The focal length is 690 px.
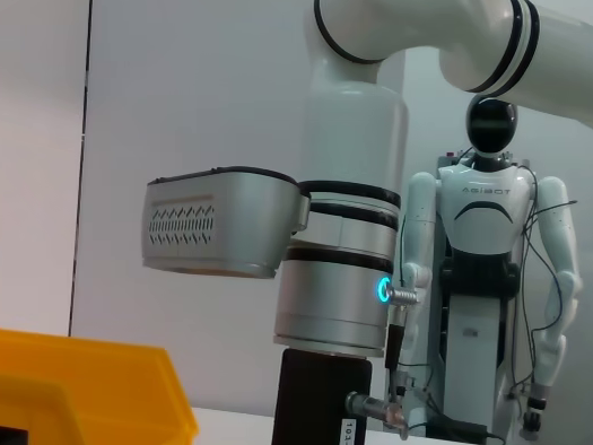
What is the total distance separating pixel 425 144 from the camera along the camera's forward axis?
2.514 meters

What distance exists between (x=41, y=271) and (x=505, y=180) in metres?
1.698

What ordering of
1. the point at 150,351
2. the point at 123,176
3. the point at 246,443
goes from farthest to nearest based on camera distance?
1. the point at 123,176
2. the point at 246,443
3. the point at 150,351

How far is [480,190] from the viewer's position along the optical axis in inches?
86.52

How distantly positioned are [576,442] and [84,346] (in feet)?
7.546

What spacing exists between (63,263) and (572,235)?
177.7cm

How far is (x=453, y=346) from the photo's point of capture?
2.395m

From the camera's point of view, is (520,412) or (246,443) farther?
(520,412)

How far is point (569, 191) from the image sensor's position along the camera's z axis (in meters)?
2.436

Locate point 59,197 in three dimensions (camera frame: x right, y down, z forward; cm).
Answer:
(-28.5, -3.1, 82.6)

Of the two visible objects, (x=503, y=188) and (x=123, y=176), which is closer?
(x=123, y=176)

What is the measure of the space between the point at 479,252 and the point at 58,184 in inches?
66.36

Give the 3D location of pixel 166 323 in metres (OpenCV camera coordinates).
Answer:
(-0.160, 0.125, 0.847)

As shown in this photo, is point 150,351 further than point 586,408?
No

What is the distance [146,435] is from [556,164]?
2.187 metres

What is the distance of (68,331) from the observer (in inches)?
34.16

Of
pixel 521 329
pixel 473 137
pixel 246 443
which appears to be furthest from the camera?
pixel 521 329

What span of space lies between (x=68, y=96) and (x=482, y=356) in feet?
6.240

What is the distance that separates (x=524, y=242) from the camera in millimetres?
2297

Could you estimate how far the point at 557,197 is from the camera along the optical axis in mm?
2203

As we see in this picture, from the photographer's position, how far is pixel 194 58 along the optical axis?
0.843 metres

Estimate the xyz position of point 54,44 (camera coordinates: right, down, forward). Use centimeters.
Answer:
(-27.9, -20.6, 79.7)

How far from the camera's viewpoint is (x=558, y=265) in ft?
7.199
